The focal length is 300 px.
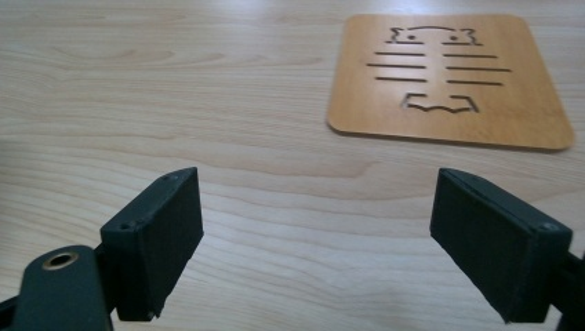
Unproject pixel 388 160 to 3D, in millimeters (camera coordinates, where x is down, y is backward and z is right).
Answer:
(-3, -174, 57)

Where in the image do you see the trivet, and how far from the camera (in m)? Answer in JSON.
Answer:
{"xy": [449, 79], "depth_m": 0.203}

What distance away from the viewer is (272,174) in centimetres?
17.8

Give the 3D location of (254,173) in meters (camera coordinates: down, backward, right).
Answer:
(0.004, -0.180, -0.022)

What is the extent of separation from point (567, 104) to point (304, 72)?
6.72 inches

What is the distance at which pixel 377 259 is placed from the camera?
0.468 ft

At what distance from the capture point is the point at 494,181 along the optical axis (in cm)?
15.9

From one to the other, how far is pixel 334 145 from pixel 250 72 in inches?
3.94

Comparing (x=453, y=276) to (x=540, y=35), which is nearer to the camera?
(x=453, y=276)

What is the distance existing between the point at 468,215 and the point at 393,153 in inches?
3.84

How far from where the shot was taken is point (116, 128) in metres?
0.217

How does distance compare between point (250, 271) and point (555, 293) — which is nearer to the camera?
point (555, 293)

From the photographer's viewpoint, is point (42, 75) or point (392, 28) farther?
point (42, 75)

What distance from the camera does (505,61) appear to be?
20.7 cm

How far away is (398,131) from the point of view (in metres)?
0.181

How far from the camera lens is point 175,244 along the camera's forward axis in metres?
0.080

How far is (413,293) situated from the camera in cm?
13.3

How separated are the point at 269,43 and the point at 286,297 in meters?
0.206
